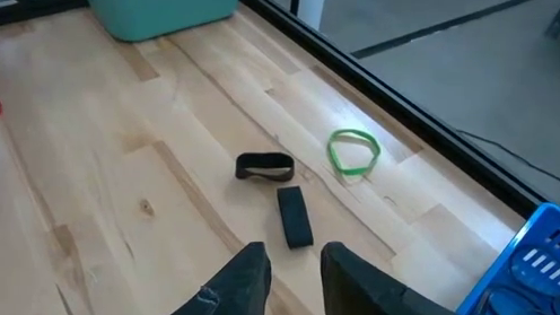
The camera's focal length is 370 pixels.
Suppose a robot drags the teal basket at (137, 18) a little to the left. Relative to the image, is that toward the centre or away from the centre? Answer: Away from the centre
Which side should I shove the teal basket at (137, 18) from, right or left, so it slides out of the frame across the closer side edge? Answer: Right
